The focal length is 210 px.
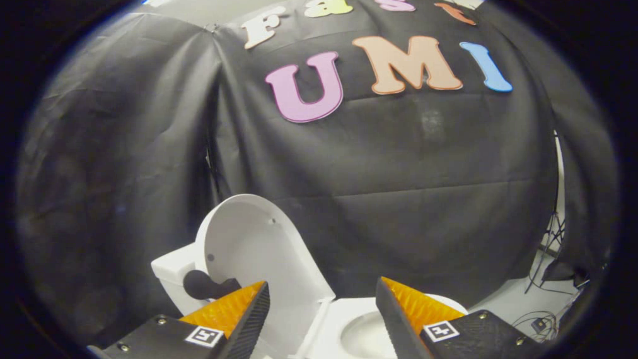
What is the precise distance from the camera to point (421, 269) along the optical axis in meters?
0.65

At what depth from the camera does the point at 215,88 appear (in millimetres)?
774

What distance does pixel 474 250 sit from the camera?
0.57m

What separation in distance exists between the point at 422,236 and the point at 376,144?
40.9 cm

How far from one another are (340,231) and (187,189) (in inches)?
23.00

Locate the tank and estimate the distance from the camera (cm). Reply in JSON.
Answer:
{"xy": [175, 277], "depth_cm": 21.8}

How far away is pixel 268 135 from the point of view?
2.778 ft

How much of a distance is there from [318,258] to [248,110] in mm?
800

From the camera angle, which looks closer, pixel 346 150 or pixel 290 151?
pixel 346 150

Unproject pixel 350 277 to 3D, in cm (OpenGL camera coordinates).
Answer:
(13.0, -46.1, -76.1)

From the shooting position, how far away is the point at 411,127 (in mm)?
653

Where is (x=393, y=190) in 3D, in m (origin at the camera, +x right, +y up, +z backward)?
(0.257, -0.038, -0.686)

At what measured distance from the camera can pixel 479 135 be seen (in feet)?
1.84

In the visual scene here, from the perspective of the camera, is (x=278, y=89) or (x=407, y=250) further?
(x=278, y=89)

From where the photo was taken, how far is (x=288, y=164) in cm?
82.2

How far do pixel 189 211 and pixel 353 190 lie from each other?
581 millimetres

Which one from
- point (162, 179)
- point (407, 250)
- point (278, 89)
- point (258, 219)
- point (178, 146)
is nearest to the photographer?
point (258, 219)

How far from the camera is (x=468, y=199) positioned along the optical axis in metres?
0.58

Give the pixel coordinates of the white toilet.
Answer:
(356, 354)
